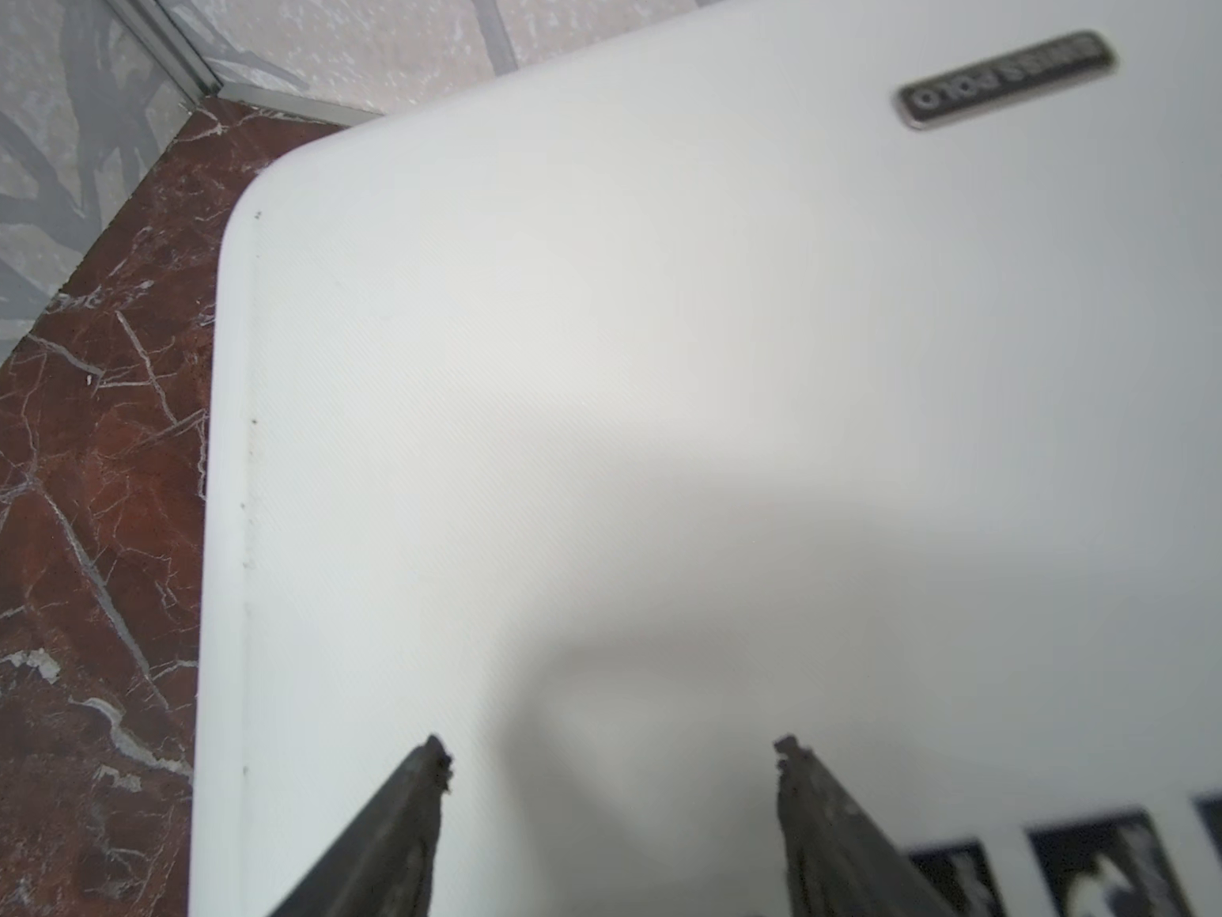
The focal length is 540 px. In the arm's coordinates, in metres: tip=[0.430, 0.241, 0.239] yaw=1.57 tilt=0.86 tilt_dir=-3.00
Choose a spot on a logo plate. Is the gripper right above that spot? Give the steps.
Logo plate: pixel (1073, 58)
Where the gripper would land: (608, 763)
Offset right in the image: about 0.125 m
Offset up in the image: about 0.154 m
Image right, in the arm's axes = (cos(yaw), sin(yaw)) = (cos(1.57), sin(1.57)) = (0.001, 1.000)
Image up, in the arm's axes = (-sin(yaw), cos(yaw)) = (-1.000, 0.001)
Move = offset right * image right + offset up * image up = 0.125 * (0.001, 1.000) + 0.154 * (-1.000, 0.001) = (-0.154, 0.125) m
Goal = tip + move = (0.430, 0.241) + (-0.154, 0.125) = (0.276, 0.366) m
Length of the move = sqrt((-0.154)^2 + 0.125^2) = 0.198 m
Lined up (within 0.02 m)? 0.198 >= 0.02, so no
